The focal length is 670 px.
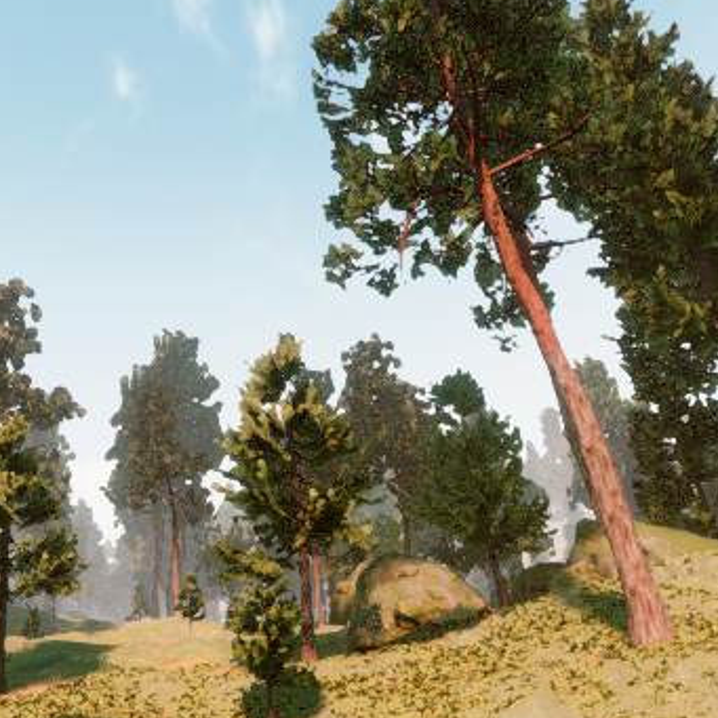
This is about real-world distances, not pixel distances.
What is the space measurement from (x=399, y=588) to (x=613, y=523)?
11.9 metres

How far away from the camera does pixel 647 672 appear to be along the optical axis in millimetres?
24020

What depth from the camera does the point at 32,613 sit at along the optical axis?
6322 centimetres

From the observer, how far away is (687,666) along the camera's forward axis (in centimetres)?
2370

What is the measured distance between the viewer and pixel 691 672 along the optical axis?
76.5ft

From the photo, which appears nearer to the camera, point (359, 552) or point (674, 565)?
point (674, 565)

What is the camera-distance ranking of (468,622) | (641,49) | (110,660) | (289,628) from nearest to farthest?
(289,628)
(468,622)
(110,660)
(641,49)

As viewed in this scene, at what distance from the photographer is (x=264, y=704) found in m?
28.7

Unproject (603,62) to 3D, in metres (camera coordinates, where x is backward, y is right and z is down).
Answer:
(-60.35, 22.33, -27.22)

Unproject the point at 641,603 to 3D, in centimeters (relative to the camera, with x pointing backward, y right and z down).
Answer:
(-2636, 1096, 939)

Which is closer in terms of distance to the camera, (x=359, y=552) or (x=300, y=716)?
(x=300, y=716)

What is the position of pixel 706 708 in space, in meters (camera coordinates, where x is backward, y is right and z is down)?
(-21.59, 10.99, 10.98)

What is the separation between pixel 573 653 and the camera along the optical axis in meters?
27.6

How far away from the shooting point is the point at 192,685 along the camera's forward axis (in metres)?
31.5

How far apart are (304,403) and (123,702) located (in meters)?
15.7

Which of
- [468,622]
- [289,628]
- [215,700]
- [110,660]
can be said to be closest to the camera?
[289,628]

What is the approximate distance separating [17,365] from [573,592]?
60.6 meters

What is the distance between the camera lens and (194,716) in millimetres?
28138

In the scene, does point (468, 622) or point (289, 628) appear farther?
point (468, 622)

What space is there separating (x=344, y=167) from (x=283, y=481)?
16.2 meters

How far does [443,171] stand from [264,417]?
1886 centimetres

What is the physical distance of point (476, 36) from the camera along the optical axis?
37.8 meters

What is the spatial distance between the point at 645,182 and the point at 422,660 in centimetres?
3768
